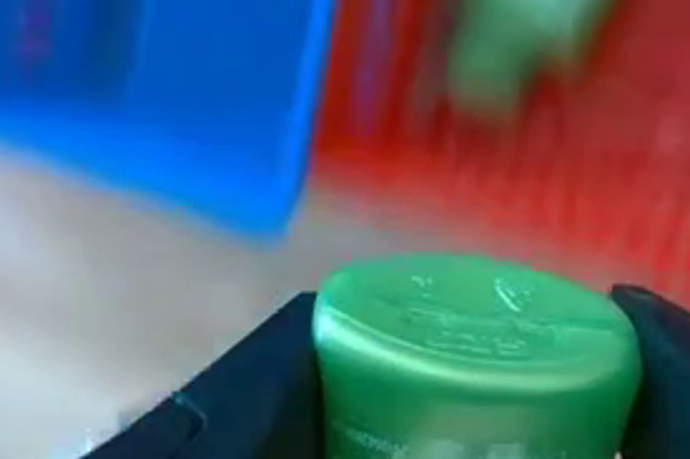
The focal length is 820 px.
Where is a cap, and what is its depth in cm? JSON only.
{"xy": [472, 339], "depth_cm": 8.3}
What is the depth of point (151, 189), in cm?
20.0
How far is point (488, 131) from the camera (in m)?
0.222
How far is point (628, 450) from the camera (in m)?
0.094
